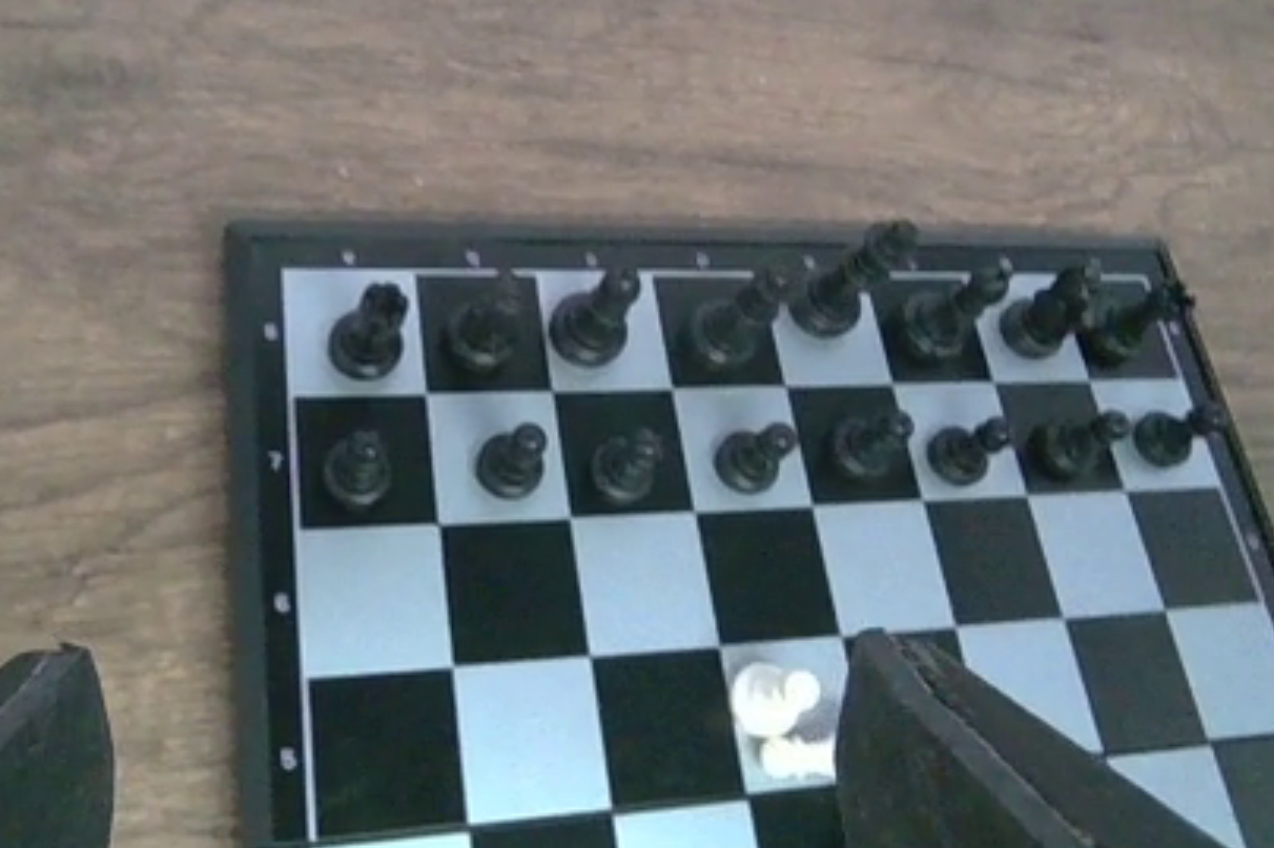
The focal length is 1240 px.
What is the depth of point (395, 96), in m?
0.352
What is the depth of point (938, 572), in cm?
30.6
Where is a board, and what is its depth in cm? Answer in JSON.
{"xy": [509, 808], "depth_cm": 25.8}
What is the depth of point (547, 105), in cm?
36.4
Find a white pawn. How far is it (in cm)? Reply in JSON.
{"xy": [767, 698], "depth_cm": 27.9}
